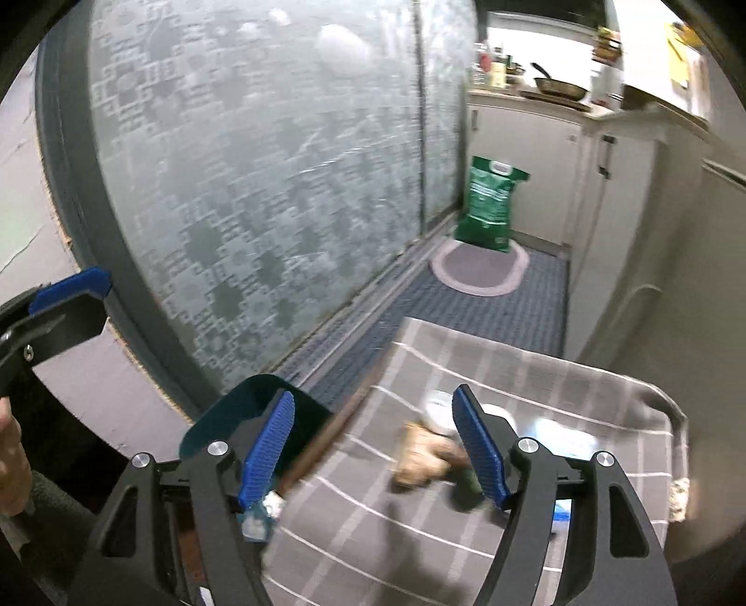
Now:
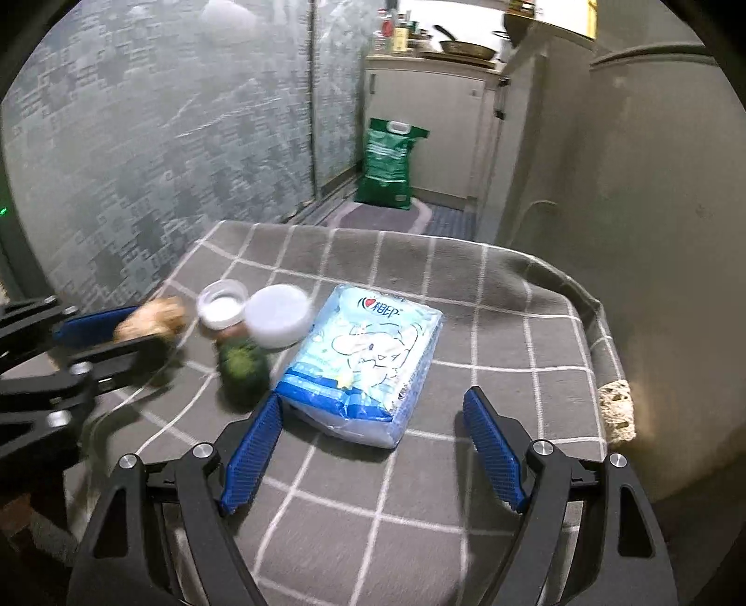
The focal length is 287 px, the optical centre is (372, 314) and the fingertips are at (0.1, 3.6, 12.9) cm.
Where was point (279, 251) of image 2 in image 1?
[478, 365]
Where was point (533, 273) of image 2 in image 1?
[651, 399]
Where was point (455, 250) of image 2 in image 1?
[610, 383]
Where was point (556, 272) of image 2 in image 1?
[664, 397]
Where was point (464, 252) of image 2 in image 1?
[615, 386]
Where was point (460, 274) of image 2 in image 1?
[610, 403]
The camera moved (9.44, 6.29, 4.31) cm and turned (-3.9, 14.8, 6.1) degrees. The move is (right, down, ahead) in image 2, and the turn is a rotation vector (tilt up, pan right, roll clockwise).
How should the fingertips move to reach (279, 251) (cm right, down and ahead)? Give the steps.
In image 1: (478, 365)
Lens distortion: too large to triangulate
Depth by eye ~ 18.6 cm
Right of the camera ~ -6.3 cm
Down from the camera ~ -4.3 cm
From the fingertips = (right, down, depth) - fingertips = (-6.3, -4.3, 18.6) - (0.1, 3.6, 12.9) = (-6.4, -7.9, 5.7) cm
Between the fingers? no
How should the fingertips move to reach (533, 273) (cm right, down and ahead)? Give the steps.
In image 1: (651, 399)
Lens distortion: too large to triangulate
Depth by eye ~ 15.9 cm
Right of the camera ~ 10.1 cm
Down from the camera ~ -2.6 cm
From the fingertips = (right, down, depth) - fingertips = (10.1, -2.6, 15.9) - (0.1, 3.6, 12.9) = (10.0, -6.2, 3.0) cm
Between the fingers? no
